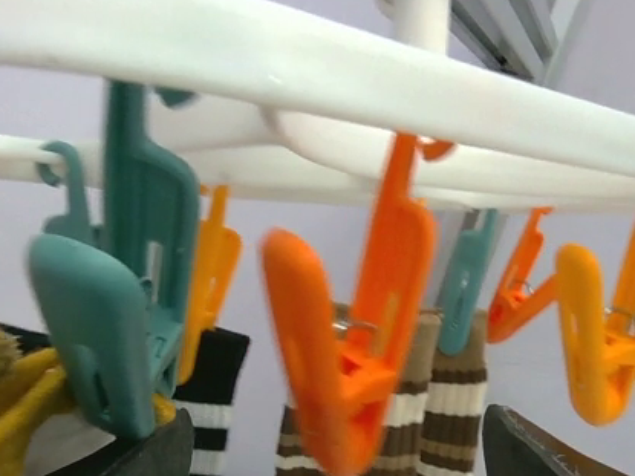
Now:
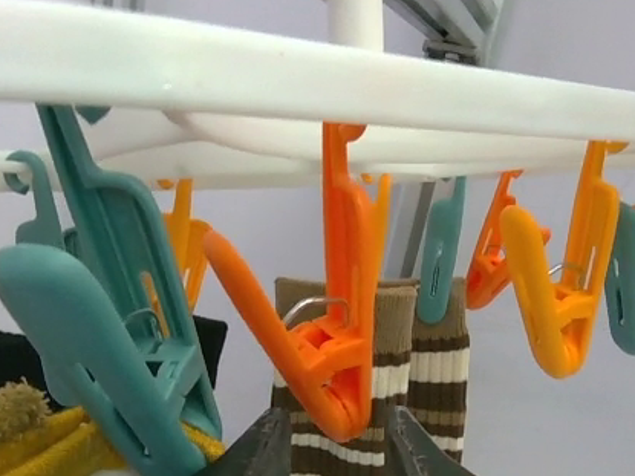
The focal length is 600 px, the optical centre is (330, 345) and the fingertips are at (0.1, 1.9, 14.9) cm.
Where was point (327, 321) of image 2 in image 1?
[349, 345]
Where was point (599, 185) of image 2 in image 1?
out of view
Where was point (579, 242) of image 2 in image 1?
[629, 286]
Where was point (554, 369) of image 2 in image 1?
[593, 415]
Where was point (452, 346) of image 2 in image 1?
[468, 379]
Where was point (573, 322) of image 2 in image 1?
[619, 369]
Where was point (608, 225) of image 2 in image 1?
out of view
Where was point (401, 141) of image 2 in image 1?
[463, 166]
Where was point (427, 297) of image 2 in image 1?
[448, 328]
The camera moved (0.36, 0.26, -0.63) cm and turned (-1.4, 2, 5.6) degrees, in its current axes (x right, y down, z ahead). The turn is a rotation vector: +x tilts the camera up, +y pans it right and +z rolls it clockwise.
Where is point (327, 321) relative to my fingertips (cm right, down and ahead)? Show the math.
In image 1: (349, 345)
Lens distortion: small
With the camera's turn undone = (349, 345) rotated by (1.4, -2, -5.6) degrees = (327, 330)
Parallax in y = 330 − 321 = 9 px, too small to triangulate
Depth by eye ≈ 13.2 cm
Right of the camera = (x − centre x) × depth ÷ focal length = (327 − 330) × 13.2 ÷ 600 = -0.1 cm
Down from the camera = (y − centre y) × depth ÷ focal length = (321 − 345) × 13.2 ÷ 600 = -0.5 cm
From the fingertips = (right, down, depth) − fingertips = (-0.1, -0.5, 13.2) − (0.1, 1.9, 14.9) = (-0.2, -2.4, -1.7) cm
Would closing now pinch that exact spot? no
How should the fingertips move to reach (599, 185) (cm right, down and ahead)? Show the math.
In image 1: out of view, so can't triangulate
Depth by eye ≈ 16.6 cm
Right of the camera = (x − centre x) × depth ÷ focal length = (599 − 330) × 16.6 ÷ 600 = 7.4 cm
Down from the camera = (y − centre y) × depth ÷ focal length = (185 − 345) × 16.6 ÷ 600 = -4.4 cm
From the fingertips = (right, down, depth) − fingertips = (7.4, -4.4, 16.6) − (0.1, 1.9, 14.9) = (7.3, -6.3, 1.7) cm
Would closing now pinch that exact spot? no
